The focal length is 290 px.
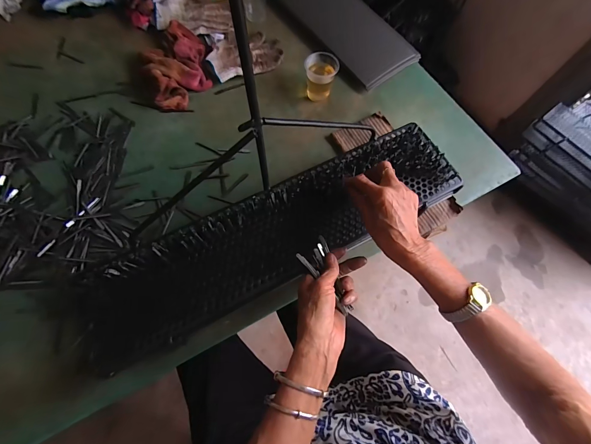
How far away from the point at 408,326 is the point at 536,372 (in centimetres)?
76.7

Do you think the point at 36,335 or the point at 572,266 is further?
the point at 572,266

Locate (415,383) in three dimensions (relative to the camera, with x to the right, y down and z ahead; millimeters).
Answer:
(184, 248, 440)

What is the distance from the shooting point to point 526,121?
126.8 centimetres

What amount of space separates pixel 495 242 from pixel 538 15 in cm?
85.4

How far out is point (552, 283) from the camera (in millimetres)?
1158

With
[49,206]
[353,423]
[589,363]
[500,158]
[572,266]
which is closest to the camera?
[353,423]

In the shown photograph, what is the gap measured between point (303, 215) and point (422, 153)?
23.1 cm

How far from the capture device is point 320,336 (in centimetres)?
31.1

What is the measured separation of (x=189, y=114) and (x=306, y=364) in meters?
0.53

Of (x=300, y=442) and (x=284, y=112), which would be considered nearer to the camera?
(x=300, y=442)

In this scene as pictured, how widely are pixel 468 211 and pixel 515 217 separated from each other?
0.22 metres

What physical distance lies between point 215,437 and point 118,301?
262 mm

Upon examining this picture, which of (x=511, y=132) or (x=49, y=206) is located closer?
(x=49, y=206)

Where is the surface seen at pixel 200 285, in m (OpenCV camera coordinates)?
(-0.134, 0.089, 0.405)

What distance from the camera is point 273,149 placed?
577 millimetres

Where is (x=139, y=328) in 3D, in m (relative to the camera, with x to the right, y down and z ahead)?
(-0.209, 0.142, 0.383)

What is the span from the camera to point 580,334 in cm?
108.2

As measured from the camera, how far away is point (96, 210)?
49.6 cm

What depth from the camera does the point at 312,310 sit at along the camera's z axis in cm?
32.3

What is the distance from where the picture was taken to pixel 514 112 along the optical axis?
129.0 centimetres

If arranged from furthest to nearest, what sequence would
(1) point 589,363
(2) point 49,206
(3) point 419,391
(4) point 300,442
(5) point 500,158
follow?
(1) point 589,363 → (5) point 500,158 → (2) point 49,206 → (3) point 419,391 → (4) point 300,442

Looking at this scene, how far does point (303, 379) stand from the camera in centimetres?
29.6
